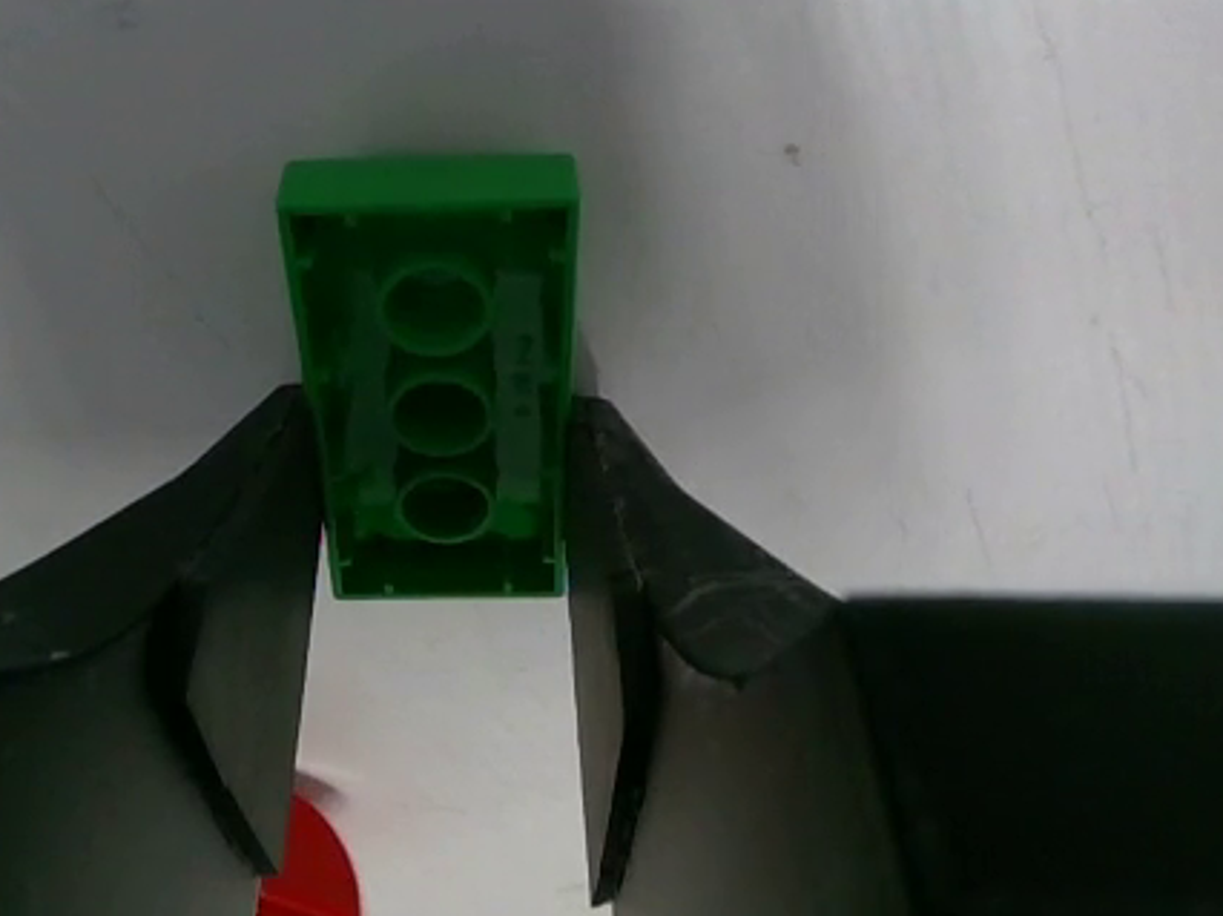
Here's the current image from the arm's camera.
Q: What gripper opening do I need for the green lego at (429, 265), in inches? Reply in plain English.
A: The green lego at (429, 265) measures 1.2 inches across.
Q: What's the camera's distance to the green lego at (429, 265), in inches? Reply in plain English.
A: From where the picture was taken, the green lego at (429, 265) is about 4.9 inches away.
